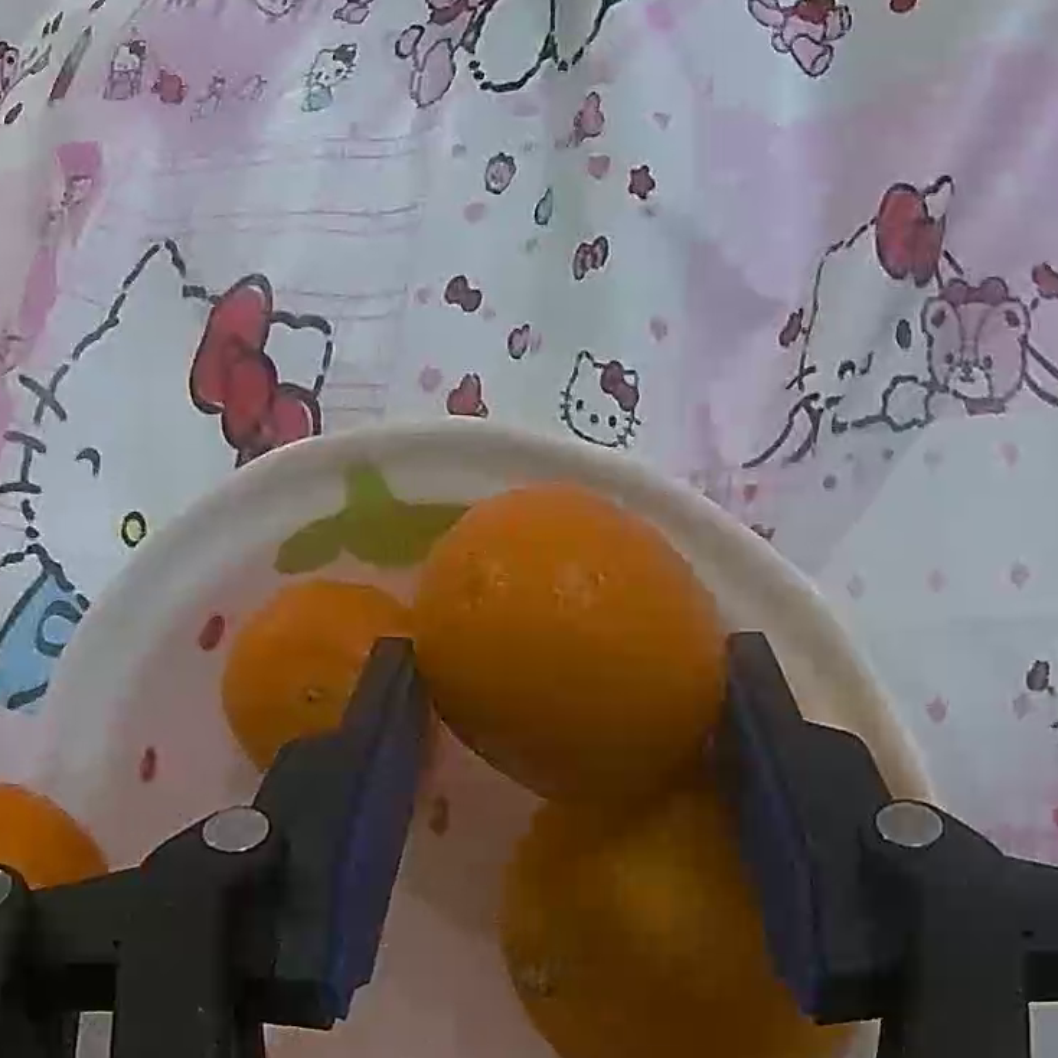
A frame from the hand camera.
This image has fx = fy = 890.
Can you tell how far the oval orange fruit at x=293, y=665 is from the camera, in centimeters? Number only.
15.9

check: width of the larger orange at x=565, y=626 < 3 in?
Yes.

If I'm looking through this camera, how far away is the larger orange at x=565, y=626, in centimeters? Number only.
9.8

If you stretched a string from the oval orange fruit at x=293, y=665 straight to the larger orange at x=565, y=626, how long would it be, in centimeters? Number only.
8.3

